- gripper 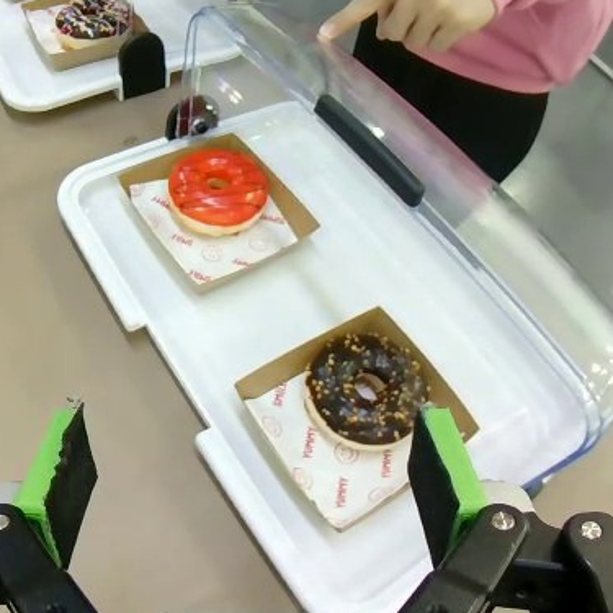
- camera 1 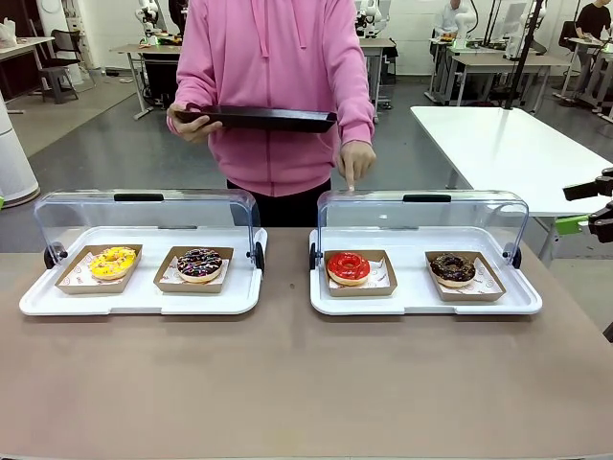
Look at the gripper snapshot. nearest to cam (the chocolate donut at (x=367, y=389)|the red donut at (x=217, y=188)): The chocolate donut
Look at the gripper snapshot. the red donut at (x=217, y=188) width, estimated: 88 millimetres
